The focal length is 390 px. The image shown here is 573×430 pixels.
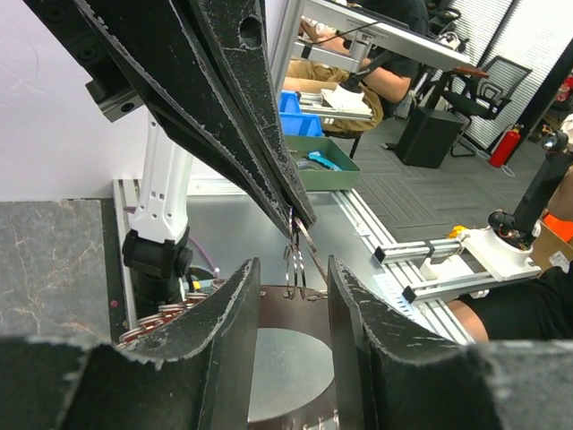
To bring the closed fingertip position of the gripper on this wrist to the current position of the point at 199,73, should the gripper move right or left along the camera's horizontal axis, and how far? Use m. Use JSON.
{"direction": "left", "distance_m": 0.029}

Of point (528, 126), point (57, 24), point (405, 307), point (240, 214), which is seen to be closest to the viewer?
point (57, 24)

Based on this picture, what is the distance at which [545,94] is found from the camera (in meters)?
3.61

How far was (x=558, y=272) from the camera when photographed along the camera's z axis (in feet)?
3.23

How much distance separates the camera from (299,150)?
1.09 m

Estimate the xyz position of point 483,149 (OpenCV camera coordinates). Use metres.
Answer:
(2.124, -0.708, 4.077)

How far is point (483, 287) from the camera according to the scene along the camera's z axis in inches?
33.53

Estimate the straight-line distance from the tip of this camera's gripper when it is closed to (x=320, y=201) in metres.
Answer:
0.82

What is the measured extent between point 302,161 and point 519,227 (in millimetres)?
560

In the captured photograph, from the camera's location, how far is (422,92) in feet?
13.45

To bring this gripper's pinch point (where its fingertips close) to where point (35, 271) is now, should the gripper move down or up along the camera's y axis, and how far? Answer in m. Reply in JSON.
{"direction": "down", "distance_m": 0.068}

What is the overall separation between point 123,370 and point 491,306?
0.98 m

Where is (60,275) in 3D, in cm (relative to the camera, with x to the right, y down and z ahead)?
(-34.8, 9.3, 60.3)

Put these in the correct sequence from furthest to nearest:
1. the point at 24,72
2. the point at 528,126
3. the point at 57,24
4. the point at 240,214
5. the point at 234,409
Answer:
the point at 528,126
the point at 240,214
the point at 24,72
the point at 57,24
the point at 234,409

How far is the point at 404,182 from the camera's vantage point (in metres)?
2.98

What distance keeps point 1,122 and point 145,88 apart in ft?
2.19

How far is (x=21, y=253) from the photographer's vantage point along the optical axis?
0.61 m

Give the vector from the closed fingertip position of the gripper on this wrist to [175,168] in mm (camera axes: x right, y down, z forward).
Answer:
(-135, -74, 314)

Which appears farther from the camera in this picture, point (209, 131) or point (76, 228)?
point (76, 228)

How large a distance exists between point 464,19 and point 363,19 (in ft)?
13.62

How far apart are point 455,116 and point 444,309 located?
9.474 feet

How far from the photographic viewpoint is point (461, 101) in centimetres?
363.7

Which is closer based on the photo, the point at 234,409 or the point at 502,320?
the point at 234,409

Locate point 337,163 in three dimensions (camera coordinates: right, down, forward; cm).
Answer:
(14.3, -14.5, 108.7)

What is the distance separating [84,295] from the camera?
23.15 inches

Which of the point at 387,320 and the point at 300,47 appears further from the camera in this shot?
the point at 300,47

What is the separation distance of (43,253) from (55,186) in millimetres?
178
